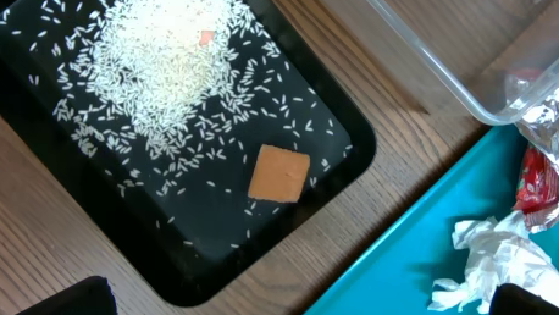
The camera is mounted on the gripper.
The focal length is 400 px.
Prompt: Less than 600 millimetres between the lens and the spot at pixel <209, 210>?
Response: yes

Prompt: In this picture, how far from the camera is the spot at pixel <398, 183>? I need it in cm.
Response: Approximately 31 centimetres.

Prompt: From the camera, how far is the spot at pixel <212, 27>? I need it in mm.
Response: Maybe 303 millimetres.

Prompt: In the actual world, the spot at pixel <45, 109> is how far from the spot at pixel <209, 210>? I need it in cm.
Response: It's about 14 centimetres.

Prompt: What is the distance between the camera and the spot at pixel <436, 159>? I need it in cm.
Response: I'd say 31 centimetres.

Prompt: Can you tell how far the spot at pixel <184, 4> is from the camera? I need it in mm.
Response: Somewhere near 303 millimetres.

